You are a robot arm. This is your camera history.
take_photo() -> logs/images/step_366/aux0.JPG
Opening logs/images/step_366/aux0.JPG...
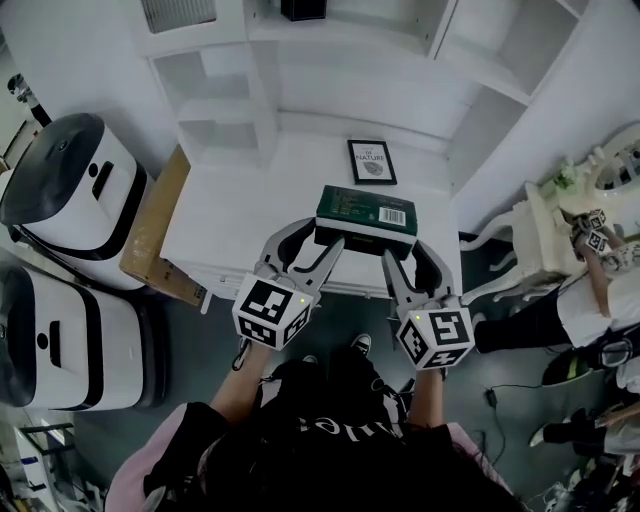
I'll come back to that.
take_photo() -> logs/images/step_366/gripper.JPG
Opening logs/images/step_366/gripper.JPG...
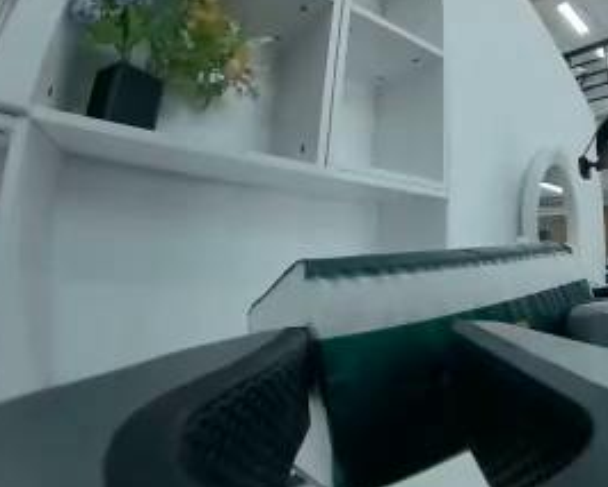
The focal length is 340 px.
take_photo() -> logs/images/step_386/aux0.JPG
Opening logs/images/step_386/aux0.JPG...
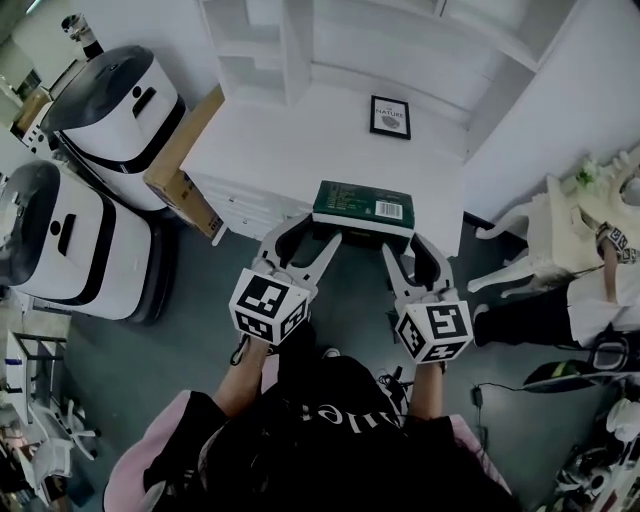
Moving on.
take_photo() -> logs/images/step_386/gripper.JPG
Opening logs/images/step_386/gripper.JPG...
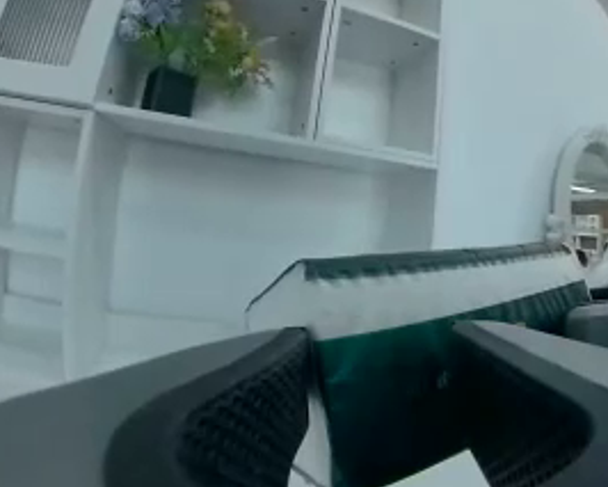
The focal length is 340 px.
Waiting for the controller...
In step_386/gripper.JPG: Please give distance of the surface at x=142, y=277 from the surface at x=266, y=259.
299 millimeters
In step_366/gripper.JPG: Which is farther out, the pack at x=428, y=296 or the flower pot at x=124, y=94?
the flower pot
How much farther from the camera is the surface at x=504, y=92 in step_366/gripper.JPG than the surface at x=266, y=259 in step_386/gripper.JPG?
243 millimeters
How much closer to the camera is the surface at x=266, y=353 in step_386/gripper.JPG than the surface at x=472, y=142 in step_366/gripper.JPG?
935 millimeters
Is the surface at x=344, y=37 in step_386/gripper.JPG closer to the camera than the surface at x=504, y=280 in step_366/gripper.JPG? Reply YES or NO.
NO
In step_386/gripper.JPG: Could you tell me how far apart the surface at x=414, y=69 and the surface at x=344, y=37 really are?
206 millimeters
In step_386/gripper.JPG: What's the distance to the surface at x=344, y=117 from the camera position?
887 millimeters
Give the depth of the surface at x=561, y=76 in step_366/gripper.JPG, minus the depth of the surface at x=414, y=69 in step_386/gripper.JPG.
678 millimeters
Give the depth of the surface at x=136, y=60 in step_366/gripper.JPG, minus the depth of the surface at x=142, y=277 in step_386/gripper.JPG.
-337 millimeters
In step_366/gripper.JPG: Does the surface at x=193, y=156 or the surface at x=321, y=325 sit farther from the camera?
the surface at x=193, y=156
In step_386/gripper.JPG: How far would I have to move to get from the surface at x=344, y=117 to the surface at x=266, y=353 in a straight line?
885 millimeters
